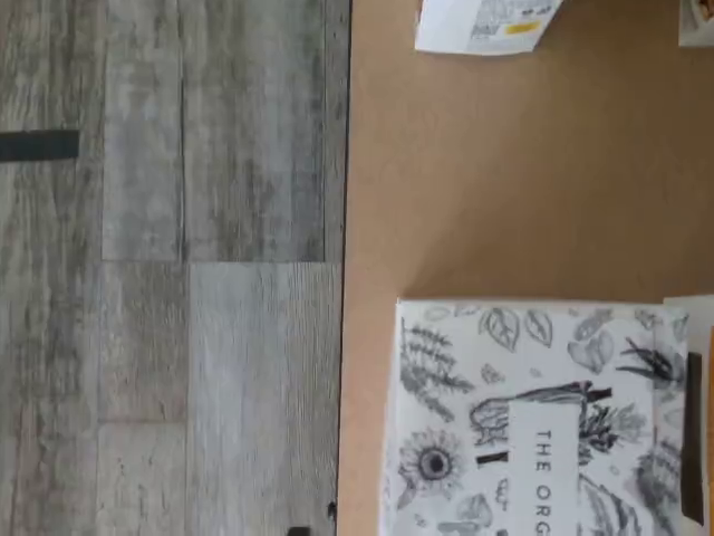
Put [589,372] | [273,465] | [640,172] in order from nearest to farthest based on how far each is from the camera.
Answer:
[589,372], [640,172], [273,465]

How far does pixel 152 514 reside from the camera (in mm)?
402

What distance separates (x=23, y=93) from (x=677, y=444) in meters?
0.41

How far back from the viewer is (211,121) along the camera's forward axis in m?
0.41

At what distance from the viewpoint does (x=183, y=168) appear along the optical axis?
0.41 meters

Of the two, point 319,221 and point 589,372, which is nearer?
point 589,372

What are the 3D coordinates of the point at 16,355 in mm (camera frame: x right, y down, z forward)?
(-211, 45, 408)

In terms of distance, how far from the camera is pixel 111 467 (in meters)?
0.40

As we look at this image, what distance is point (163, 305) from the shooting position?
0.41m

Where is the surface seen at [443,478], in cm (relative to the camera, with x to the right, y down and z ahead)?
(1.7, 4.3, 14.5)

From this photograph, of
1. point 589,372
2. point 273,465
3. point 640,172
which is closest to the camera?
point 589,372

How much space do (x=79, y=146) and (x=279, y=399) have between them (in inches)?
7.67

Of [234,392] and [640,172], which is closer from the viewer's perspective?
[640,172]

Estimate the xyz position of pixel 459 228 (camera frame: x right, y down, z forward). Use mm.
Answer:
(46, -25, 330)

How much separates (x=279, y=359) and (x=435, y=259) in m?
0.13

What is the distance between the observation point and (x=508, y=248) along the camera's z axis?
32.9 cm

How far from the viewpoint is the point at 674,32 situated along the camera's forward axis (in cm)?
32.9

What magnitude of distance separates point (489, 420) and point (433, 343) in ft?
0.07

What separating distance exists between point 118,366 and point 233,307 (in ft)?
0.25

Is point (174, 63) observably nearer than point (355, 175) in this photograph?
No

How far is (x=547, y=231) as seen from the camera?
329 millimetres

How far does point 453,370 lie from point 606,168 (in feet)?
0.72

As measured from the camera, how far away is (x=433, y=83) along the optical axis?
0.33 metres
